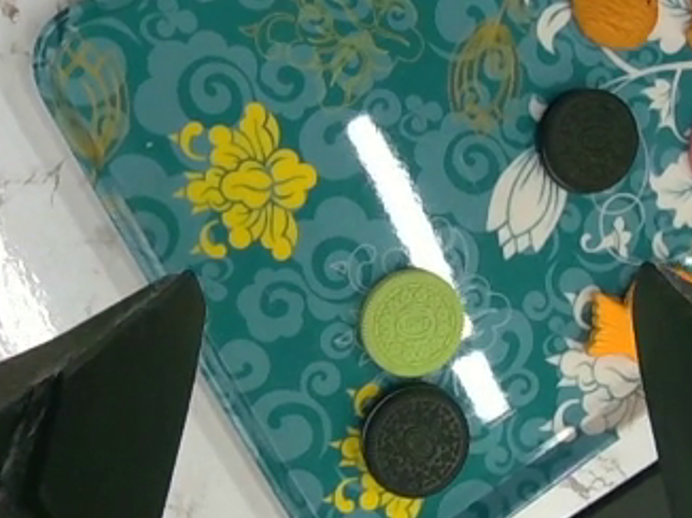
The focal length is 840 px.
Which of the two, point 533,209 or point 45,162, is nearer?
point 45,162

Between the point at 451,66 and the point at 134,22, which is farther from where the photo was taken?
the point at 451,66

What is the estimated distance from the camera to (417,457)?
0.35 m

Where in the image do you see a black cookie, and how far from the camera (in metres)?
[417,436], 0.348 metres

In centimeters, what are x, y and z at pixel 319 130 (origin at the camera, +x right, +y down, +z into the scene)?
(-1.0, -5.2, 33.4)

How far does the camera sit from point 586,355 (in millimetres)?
375

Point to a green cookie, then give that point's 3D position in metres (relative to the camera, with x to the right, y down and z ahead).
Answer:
[412,321], at (0.028, 0.025, 0.345)

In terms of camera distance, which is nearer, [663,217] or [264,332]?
[264,332]

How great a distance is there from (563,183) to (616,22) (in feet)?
0.25

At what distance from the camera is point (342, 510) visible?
35.8cm

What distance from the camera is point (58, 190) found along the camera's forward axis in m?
0.32

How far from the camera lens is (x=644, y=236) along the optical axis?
0.38 metres

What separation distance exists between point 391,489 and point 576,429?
3.65 inches

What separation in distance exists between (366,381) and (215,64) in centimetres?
14.2

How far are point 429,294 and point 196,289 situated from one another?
203mm

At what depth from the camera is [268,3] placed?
324 millimetres

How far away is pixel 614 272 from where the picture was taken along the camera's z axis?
37.4 centimetres

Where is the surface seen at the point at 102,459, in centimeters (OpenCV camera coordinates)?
(-3.0, 2.5, 10.9)

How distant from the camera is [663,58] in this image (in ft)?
1.20
